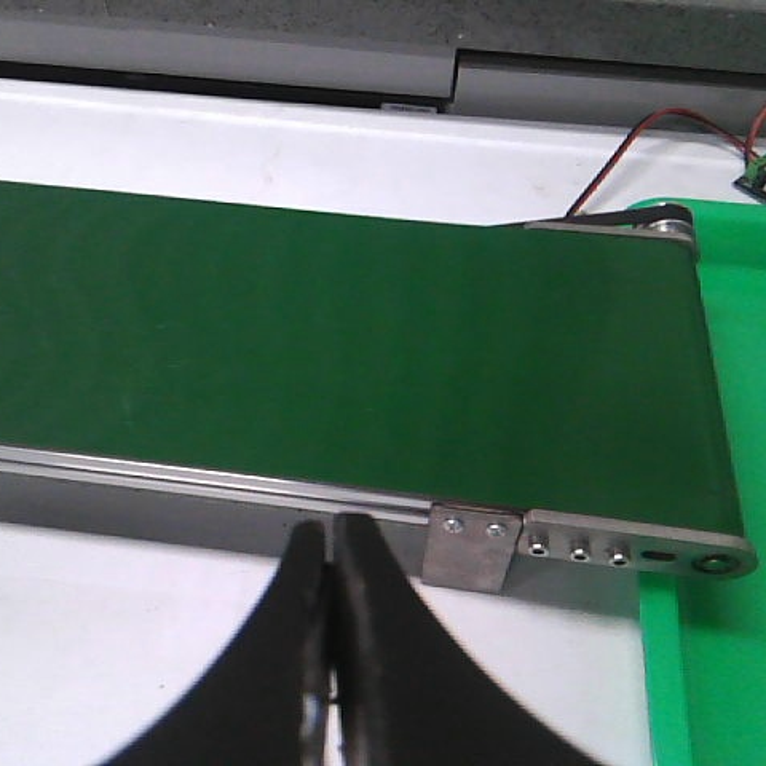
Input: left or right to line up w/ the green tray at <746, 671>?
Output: Easy: right.
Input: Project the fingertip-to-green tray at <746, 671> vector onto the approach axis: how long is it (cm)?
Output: 15.0 centimeters more.
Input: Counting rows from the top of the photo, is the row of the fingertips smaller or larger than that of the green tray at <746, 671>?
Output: The row number is smaller for the fingertips.
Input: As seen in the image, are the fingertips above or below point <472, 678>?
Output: In the image, the fingertips are above point <472, 678>.
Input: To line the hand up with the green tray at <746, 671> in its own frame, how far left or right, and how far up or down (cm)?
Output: It's 15.8 centimeters to the right and 14.9 centimeters down in the gripper's frame.
